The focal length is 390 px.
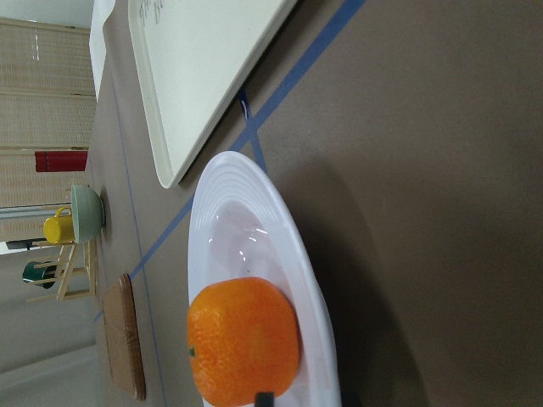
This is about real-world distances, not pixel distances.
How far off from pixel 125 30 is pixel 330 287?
1.724 ft

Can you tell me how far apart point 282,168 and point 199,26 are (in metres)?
0.17

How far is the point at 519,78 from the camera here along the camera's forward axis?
0.406ft

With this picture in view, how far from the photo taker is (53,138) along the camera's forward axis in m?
1.93

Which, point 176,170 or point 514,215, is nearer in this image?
point 514,215

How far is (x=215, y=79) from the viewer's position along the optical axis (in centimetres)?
31.3

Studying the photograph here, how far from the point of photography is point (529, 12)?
12.0 cm

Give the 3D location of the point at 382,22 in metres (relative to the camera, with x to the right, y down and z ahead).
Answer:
(0.047, -0.077, 0.169)

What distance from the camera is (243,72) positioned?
0.26 m

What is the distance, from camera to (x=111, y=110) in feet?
2.36

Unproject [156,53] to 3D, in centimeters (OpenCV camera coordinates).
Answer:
(-13.2, -16.9, 44.5)

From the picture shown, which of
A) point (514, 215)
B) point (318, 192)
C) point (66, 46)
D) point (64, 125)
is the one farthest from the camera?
point (66, 46)

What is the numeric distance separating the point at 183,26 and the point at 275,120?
18.3 cm

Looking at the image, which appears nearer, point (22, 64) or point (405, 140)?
point (405, 140)

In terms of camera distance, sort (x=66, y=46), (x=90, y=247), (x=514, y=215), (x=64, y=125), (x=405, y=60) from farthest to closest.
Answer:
(x=66, y=46)
(x=64, y=125)
(x=90, y=247)
(x=405, y=60)
(x=514, y=215)

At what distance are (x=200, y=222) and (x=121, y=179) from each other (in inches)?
18.12

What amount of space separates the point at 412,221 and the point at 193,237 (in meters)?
0.18

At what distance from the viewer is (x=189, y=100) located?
0.37 metres

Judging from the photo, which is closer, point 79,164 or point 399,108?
point 399,108

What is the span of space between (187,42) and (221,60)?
0.08 metres

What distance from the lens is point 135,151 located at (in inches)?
22.77

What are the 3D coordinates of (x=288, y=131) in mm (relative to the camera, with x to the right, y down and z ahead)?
(10, -42, 236)

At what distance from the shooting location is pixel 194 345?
189 mm
